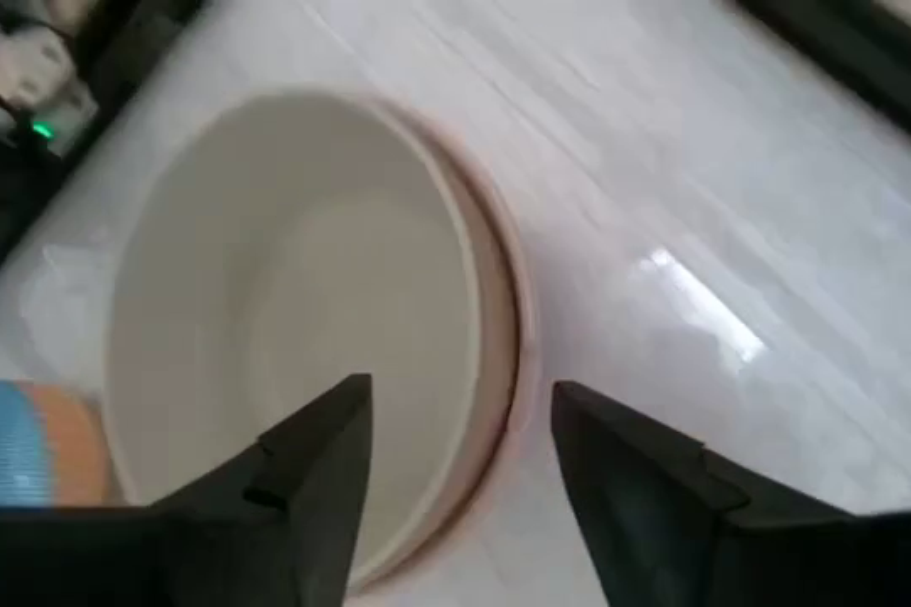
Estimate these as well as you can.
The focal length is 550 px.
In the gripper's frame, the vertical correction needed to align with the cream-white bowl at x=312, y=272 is 1 inch down.
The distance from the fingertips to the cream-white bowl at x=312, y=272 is 7 inches.
